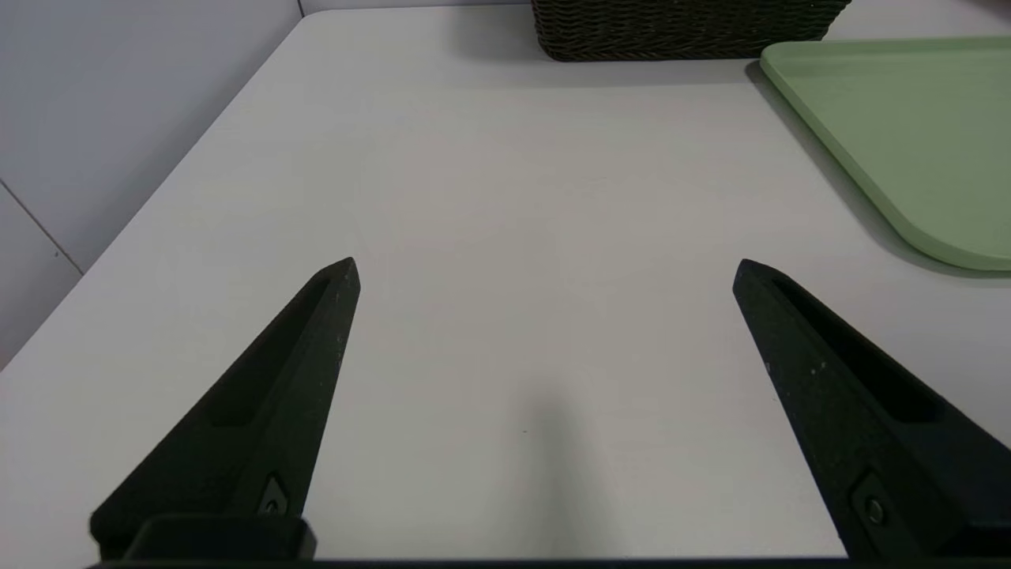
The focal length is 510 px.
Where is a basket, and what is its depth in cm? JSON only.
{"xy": [591, 30], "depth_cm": 40.9}
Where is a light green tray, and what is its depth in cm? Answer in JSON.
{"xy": [900, 101], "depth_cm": 36.2}
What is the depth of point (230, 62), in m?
0.43
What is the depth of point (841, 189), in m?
0.29
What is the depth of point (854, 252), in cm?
25.6
